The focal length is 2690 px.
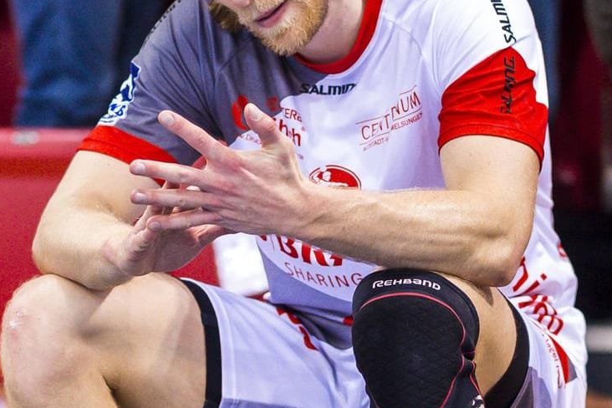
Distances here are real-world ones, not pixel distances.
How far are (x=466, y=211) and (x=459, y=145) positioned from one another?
22 centimetres

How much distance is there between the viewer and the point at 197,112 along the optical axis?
150 inches

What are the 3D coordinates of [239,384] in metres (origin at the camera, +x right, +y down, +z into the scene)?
(-0.09, 0.24, 3.56)

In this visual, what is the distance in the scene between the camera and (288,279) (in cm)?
383

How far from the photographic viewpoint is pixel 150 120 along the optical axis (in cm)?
370

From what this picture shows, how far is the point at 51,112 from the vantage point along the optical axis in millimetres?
5726

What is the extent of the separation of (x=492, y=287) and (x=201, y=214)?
411 millimetres

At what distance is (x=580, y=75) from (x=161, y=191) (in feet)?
11.7

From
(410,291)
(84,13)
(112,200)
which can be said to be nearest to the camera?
(410,291)

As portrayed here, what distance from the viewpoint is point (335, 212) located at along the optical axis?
309 centimetres

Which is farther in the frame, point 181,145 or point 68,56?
point 68,56

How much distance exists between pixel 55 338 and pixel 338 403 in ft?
1.71

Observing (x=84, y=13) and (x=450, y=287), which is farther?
(x=84, y=13)

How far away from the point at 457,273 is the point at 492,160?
17cm

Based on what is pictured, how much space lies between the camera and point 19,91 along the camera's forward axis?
609 centimetres

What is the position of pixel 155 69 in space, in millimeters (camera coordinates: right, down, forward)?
(-209, -187, 3740)

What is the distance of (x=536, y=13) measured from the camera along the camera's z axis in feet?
17.6

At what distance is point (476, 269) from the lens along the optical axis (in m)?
3.17

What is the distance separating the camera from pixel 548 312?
3.77 metres

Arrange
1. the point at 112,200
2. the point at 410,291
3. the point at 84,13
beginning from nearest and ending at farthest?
the point at 410,291 < the point at 112,200 < the point at 84,13

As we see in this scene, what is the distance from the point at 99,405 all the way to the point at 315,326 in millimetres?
591

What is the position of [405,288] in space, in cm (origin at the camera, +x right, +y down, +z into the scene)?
(11, 10, 309)

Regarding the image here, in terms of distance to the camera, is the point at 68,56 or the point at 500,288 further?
the point at 68,56
